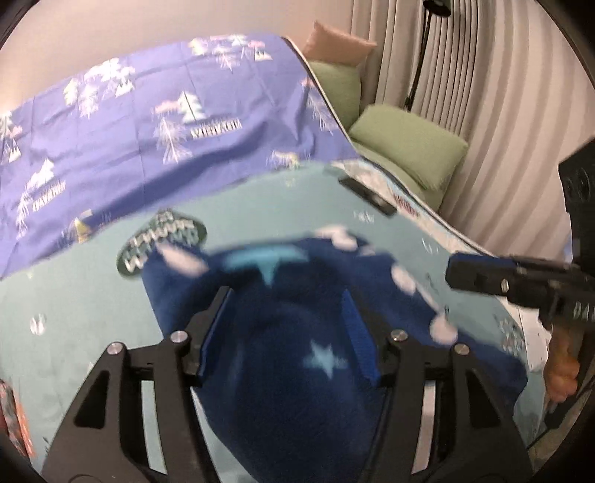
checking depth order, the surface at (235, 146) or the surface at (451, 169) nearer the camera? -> the surface at (235, 146)
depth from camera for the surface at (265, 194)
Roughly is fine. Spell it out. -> eighteen inches
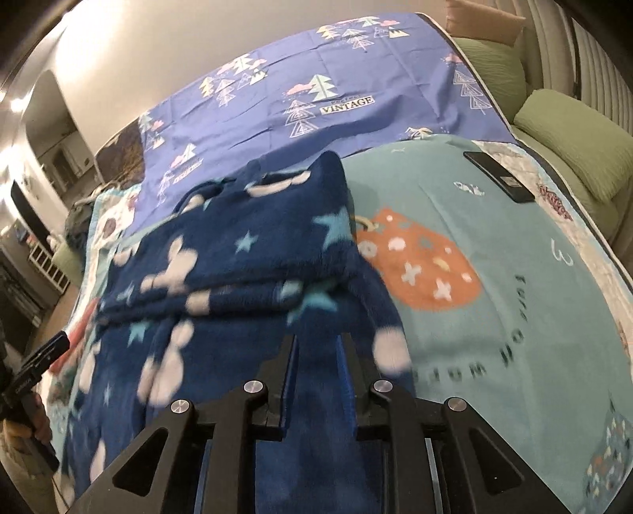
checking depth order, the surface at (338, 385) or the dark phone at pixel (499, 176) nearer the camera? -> the surface at (338, 385)
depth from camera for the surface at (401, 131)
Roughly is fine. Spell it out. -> twenty-two inches
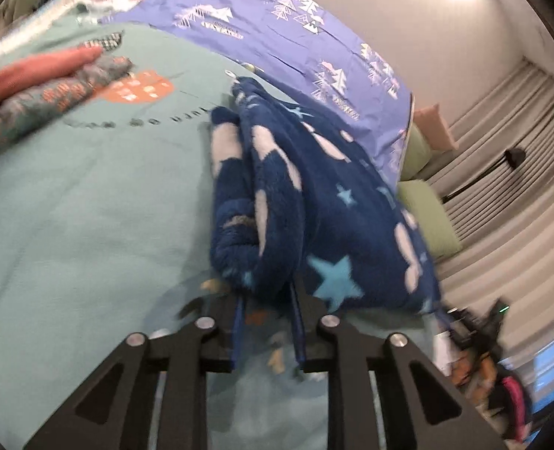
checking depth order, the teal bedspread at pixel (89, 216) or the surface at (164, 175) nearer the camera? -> the teal bedspread at pixel (89, 216)
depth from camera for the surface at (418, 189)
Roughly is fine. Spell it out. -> forty-nine inches
